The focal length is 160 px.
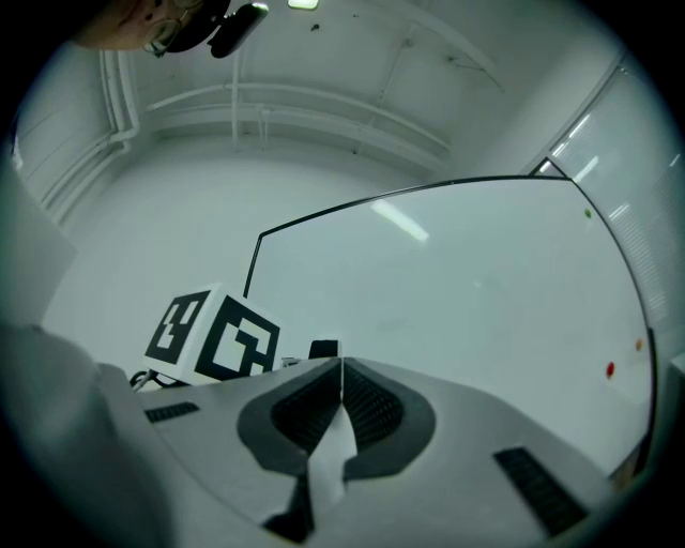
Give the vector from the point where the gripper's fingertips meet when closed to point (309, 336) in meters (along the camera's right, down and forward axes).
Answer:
(-0.061, 0.070, 0.203)

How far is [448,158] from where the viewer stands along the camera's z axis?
1.605 meters

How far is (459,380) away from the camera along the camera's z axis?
195 mm

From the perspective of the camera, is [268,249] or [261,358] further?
[268,249]

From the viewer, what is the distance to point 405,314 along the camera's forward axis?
0.271 m

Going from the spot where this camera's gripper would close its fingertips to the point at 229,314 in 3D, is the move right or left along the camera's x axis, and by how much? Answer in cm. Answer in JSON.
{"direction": "left", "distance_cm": 6.4}

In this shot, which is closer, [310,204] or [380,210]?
[380,210]

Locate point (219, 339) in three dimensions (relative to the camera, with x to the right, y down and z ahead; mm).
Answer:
(-70, 36, 75)

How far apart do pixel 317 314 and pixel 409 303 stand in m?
0.182

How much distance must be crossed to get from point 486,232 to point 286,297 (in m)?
0.476

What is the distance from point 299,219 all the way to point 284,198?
2.420 ft

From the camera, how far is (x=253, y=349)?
0.300ft

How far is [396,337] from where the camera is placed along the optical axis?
0.259 m

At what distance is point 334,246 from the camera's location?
389 millimetres

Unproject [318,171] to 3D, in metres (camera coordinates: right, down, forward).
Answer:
(-0.231, -0.948, 1.318)

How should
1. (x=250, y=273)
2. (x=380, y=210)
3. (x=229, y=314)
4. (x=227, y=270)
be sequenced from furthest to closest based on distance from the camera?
(x=227, y=270) > (x=250, y=273) > (x=380, y=210) > (x=229, y=314)

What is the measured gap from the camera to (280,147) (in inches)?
52.70

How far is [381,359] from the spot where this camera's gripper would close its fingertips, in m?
0.184

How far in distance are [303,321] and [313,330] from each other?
3.0cm

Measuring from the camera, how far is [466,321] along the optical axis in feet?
0.753

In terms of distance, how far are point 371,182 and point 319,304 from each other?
1.609 m

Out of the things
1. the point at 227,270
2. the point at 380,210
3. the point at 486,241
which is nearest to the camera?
the point at 486,241

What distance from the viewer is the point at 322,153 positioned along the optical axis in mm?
1498

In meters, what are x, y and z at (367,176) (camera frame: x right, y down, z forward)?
(0.256, -1.066, 1.562)

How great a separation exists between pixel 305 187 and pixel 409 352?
4.290 ft

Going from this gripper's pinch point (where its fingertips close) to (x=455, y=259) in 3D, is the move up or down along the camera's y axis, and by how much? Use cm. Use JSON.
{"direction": "up", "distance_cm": 8.4}

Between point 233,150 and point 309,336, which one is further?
point 233,150
